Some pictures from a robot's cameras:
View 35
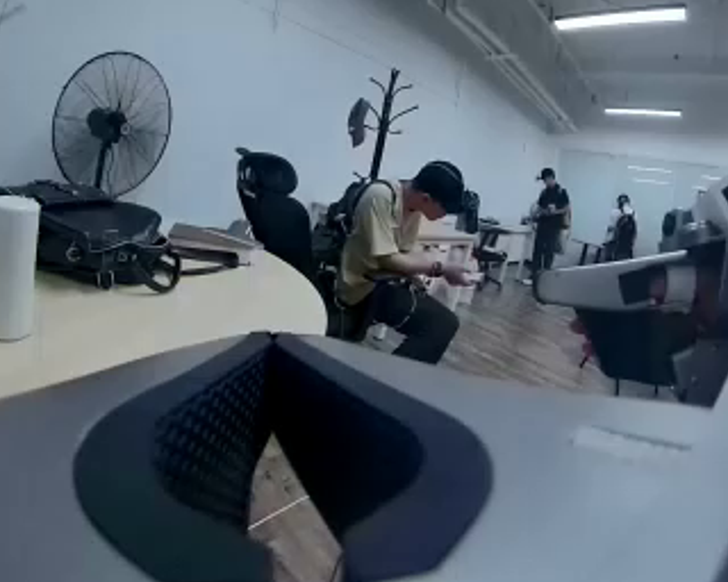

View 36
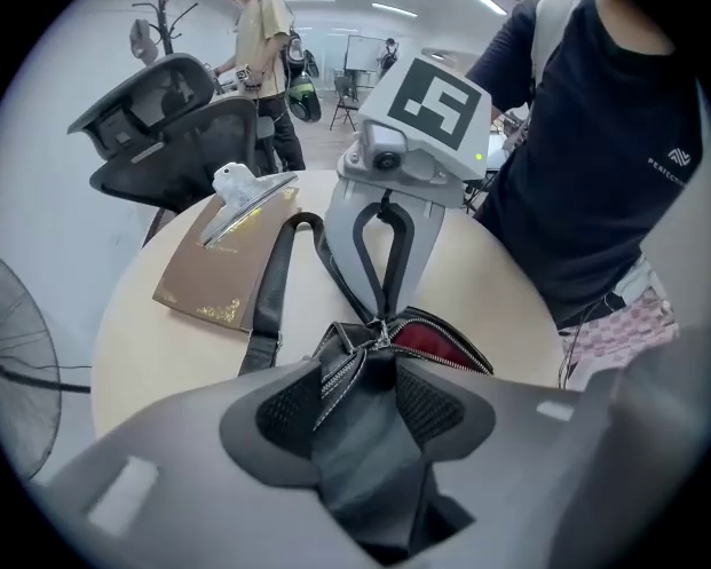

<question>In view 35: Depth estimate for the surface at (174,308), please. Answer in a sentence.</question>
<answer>The distance between the camera and the surface at (174,308) comes out to 526 mm.</answer>
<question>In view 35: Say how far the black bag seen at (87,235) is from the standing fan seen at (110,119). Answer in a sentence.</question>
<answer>The direct distance between the black bag seen at (87,235) and the standing fan seen at (110,119) works out to 1315 mm.</answer>
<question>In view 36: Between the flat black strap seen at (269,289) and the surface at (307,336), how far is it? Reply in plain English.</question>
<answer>Straight-line distance, the surface at (307,336) to the flat black strap seen at (269,289): 78 mm.</answer>
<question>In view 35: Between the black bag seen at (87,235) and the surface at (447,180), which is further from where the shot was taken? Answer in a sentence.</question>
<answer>Measured from the camera, the farther of the surface at (447,180) and the black bag seen at (87,235) is the surface at (447,180).</answer>
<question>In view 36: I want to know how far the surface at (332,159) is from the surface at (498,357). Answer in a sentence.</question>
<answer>The distance from the surface at (332,159) to the surface at (498,357) is 2134 mm.</answer>
